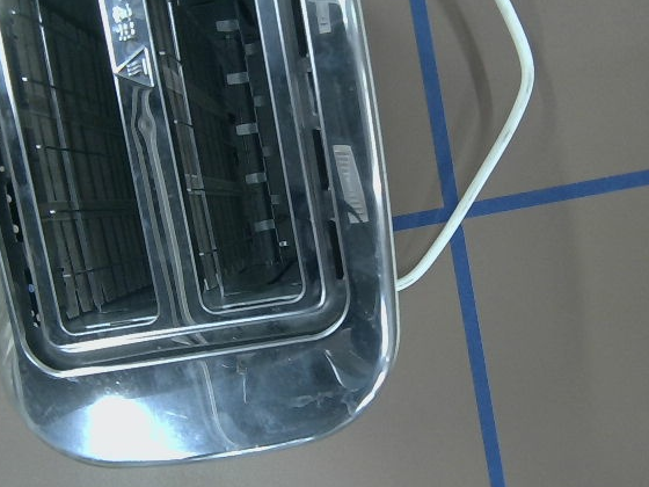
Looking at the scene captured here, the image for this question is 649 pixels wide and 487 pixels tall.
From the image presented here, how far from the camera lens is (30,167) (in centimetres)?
20.2

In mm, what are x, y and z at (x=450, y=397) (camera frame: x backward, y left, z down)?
(-381, -89, 109)

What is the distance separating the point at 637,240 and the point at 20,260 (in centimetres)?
36.4

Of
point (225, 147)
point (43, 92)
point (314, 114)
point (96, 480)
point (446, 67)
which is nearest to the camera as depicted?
point (314, 114)

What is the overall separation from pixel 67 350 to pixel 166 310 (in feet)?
0.136

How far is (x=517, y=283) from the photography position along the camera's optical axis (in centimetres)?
37.2

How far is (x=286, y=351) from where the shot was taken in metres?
0.192

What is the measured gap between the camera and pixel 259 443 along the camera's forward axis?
7.74 inches

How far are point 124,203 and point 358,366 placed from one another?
0.516ft

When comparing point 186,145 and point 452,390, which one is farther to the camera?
point 452,390

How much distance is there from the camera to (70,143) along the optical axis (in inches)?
9.08

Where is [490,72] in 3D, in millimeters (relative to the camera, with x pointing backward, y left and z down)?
(-361, -110, -113)

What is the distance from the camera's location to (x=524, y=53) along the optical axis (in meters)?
0.337

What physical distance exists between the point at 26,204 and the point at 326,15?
12.9 cm

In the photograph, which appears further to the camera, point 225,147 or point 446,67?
point 446,67

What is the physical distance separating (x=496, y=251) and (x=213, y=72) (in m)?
0.217

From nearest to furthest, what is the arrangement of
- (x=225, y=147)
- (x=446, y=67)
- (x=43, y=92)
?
(x=43, y=92) < (x=225, y=147) < (x=446, y=67)

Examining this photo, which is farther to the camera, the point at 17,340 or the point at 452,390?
the point at 452,390

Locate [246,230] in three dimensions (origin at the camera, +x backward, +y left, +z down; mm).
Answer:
(-322, 47, -8)

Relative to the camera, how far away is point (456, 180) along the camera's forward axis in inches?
14.51

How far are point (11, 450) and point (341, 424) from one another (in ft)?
1.097

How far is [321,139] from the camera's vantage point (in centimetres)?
19.1

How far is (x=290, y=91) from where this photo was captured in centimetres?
18.8
